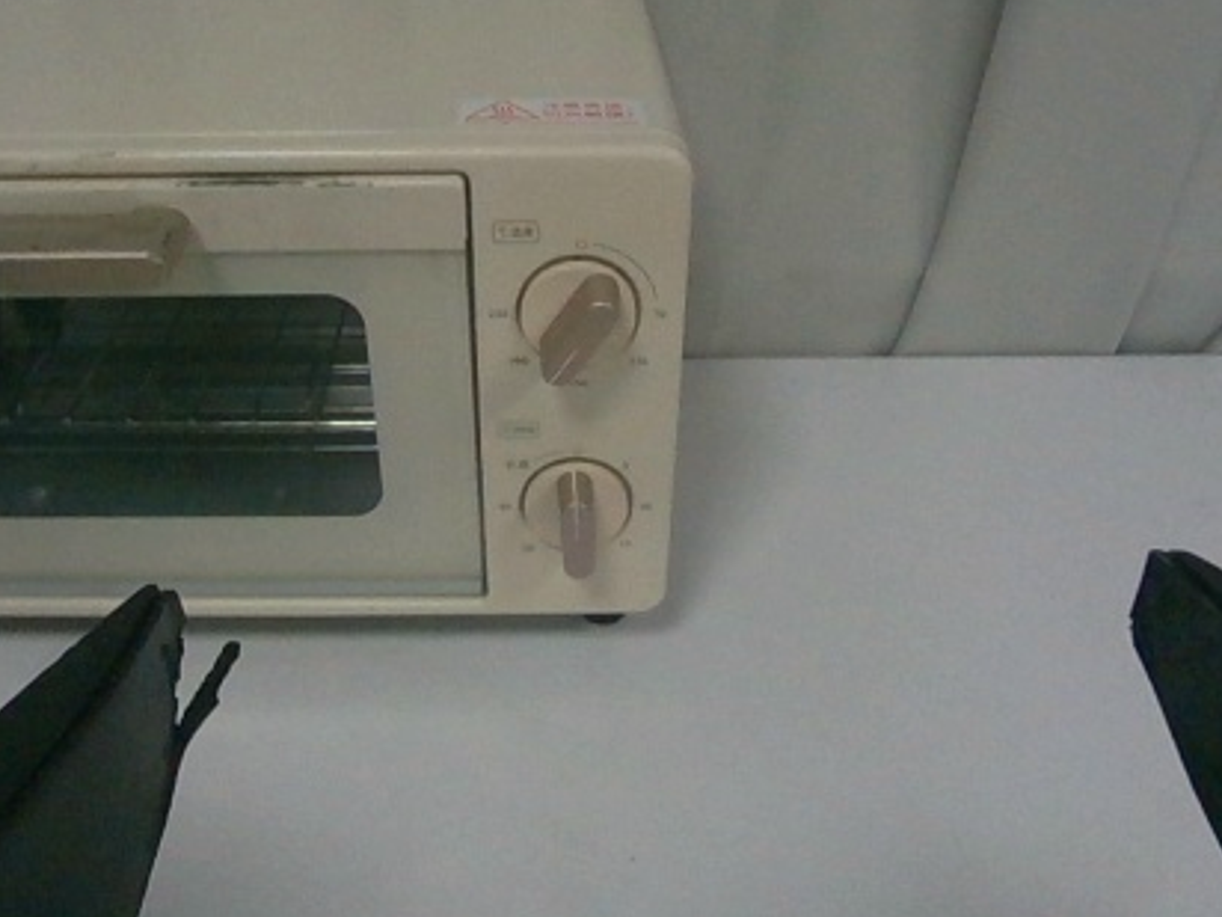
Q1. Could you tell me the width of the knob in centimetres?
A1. 3.5

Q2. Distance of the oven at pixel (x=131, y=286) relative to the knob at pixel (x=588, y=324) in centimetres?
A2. 12.8

